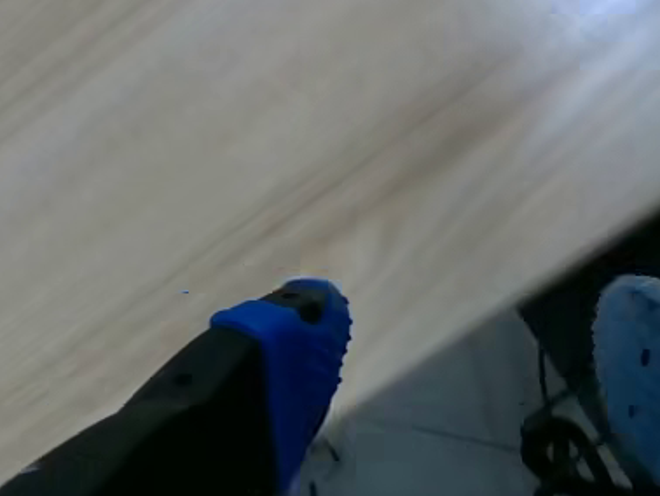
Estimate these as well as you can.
(1) Depth reading at the spot at pixel (261,294) in cm?
Solution: ~17.9cm
(2) Depth reading at the spot at pixel (266,145) in cm?
Solution: ~18.6cm
(3) Depth reading at the spot at pixel (405,35) in cm?
Solution: ~17.7cm
(4) Depth reading at the spot at pixel (88,357) in cm?
Solution: ~19.5cm
(5) Depth reading at the spot at pixel (56,257) in cm?
Solution: ~20.5cm
(6) Depth reading at the spot at pixel (180,179) in cm?
Solution: ~19.4cm
